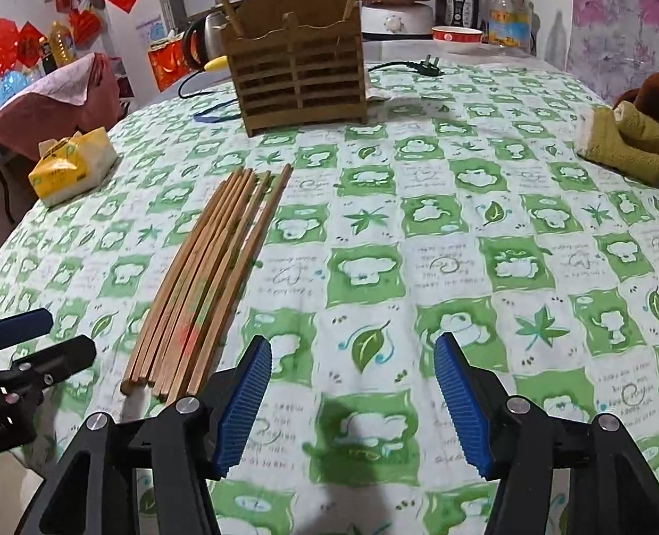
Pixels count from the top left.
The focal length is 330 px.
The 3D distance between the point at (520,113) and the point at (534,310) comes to 290 mm.
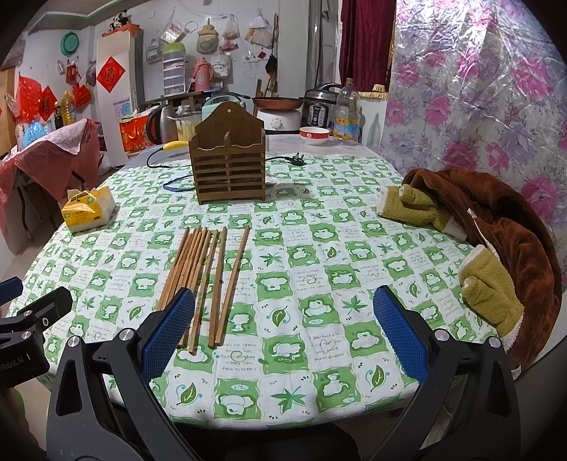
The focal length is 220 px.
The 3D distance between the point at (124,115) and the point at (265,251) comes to 2573 mm.
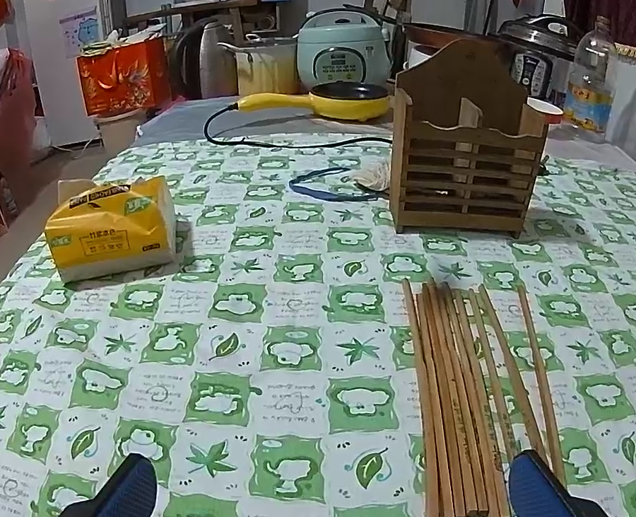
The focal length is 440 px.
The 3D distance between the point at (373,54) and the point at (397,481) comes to 923 mm.
